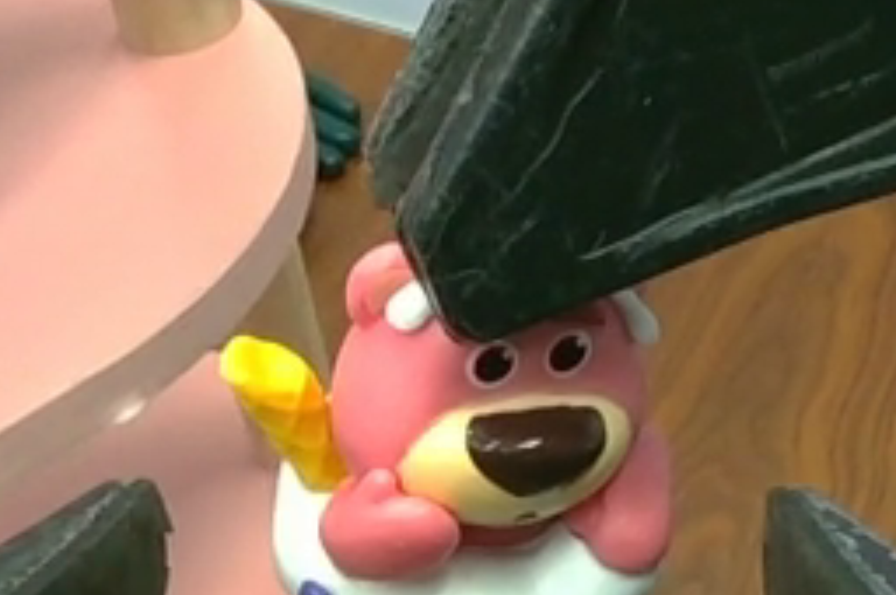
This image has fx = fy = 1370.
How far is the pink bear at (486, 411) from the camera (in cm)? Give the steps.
Actual size ≈ 2.9 cm
Opposite edges: (334, 411), (645, 411)
Size in the image = 645 − 334 = 311 px
Depth = focal length × actual size ÷ size in the image = 1370 × 2.9 ÷ 311 = 12.8 cm
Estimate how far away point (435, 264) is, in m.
0.111
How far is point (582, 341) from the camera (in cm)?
12.3
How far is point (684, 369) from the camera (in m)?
0.504
